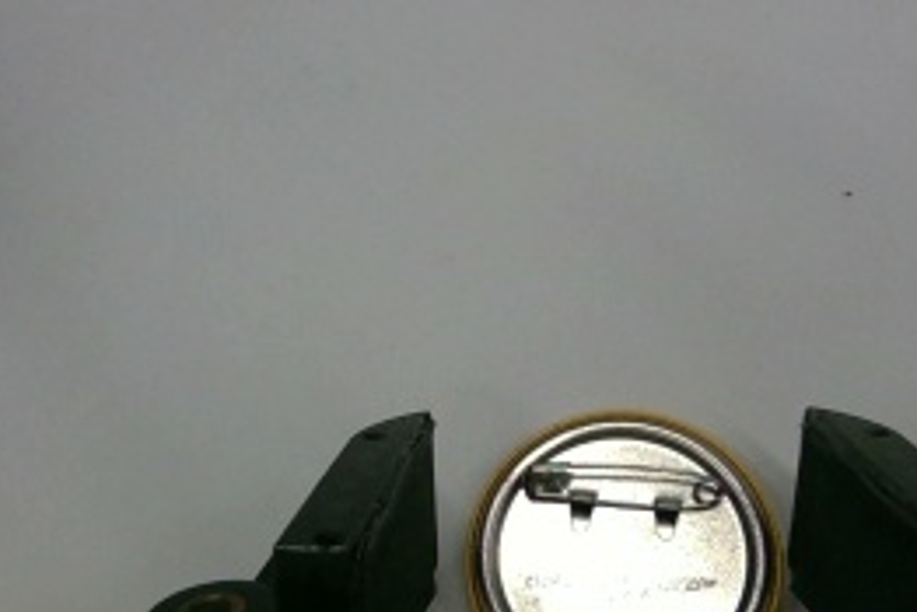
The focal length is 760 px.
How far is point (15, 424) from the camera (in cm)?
12.6
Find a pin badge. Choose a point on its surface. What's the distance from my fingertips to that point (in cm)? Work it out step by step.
Where the fingertips would meet: at (612, 463), depth ≈ 11.2 cm
Pin badge: at (617, 564), depth ≈ 10.6 cm
Forward = object depth − fingertip depth = 10.6 − 11.2 = -0.6 cm
Right of the fingertips ≈ 0.0 cm
Down from the fingertips ≈ 1.4 cm
Distance = √(forward² + right² + down²) = √((-0.6)² + 0.0² + 1.4²) = 1.5 cm
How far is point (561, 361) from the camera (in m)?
0.12
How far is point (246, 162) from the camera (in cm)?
15.0
